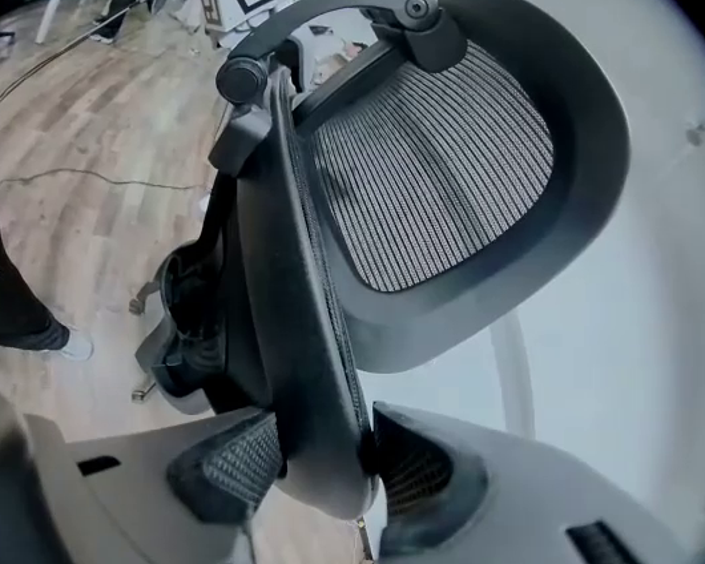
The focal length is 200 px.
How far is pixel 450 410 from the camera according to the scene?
1013mm

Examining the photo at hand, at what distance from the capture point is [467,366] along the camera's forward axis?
1.04 meters

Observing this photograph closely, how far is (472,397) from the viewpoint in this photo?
3.286 ft

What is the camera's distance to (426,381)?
1074 mm

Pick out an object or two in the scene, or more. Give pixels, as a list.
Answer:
- mesh panel (439,161)

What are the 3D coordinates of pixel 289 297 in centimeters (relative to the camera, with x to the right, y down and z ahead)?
(-2.9, 0.7, 9.0)

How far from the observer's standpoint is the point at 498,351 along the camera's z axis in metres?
1.00

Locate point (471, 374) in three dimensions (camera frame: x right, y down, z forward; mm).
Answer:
(708, 522, 1026)

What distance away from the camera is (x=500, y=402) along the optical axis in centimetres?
94.8

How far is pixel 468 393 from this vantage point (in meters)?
1.01

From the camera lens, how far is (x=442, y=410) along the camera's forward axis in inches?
40.08
